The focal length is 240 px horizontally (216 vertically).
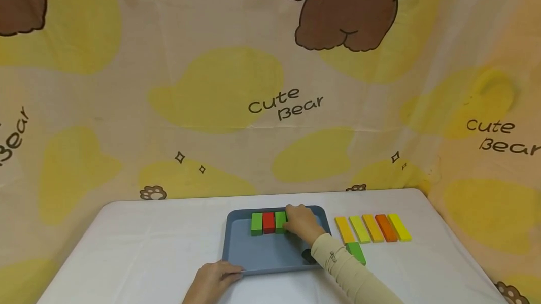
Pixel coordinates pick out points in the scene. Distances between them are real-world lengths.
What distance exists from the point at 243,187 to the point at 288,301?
14.16 inches

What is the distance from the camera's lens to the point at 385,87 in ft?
1.884

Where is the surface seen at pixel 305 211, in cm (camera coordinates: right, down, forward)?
(8.5, 16.3, 58.4)

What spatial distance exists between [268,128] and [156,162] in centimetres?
32.1

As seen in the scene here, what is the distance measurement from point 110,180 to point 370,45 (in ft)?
2.470

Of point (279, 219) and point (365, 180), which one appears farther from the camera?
point (365, 180)

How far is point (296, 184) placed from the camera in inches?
29.66

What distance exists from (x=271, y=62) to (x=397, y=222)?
0.592 metres

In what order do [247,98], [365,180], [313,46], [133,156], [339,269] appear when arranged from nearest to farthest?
1. [339,269]
2. [313,46]
3. [247,98]
4. [133,156]
5. [365,180]

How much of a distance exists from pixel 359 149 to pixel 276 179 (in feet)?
0.878

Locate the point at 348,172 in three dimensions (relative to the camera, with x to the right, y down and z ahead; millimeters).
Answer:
(247, 70, 733)

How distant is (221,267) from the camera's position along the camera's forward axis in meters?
0.504

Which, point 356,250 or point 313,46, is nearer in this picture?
point 313,46

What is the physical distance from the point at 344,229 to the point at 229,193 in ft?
1.203

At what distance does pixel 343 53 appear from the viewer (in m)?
0.512

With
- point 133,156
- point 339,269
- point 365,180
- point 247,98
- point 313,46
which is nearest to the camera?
point 339,269

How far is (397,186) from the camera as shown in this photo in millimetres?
795

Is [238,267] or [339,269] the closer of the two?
[339,269]

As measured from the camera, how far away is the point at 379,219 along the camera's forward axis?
67.4cm

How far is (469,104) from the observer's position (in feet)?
1.885

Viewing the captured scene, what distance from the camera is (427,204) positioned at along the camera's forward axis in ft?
2.395

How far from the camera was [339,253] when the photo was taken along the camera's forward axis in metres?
0.458

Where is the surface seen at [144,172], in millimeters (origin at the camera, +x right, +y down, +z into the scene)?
(-345, 65, 698)
